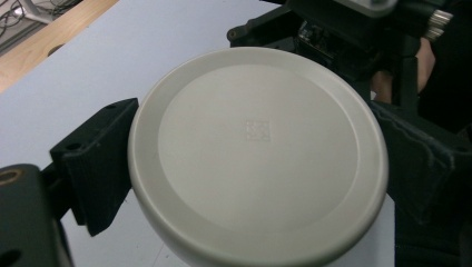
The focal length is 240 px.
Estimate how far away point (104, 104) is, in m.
0.316
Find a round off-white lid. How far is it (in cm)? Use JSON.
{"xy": [257, 152], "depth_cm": 7.4}
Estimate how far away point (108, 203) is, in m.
0.070
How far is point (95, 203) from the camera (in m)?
0.065
